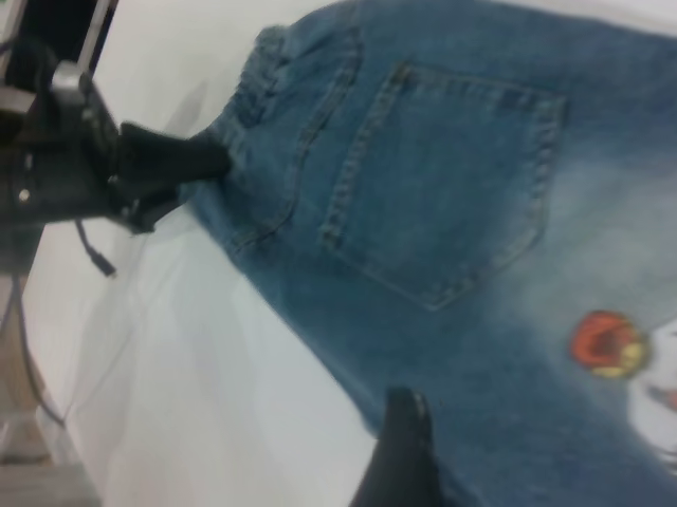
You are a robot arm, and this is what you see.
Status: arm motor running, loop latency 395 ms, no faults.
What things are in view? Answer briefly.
Blue denim garment, white table, black gripper parts, cable
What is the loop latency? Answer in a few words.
395 ms
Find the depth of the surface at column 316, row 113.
0.422 meters
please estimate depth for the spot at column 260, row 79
0.465 meters
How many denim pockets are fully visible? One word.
One
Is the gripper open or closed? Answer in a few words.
It looks open
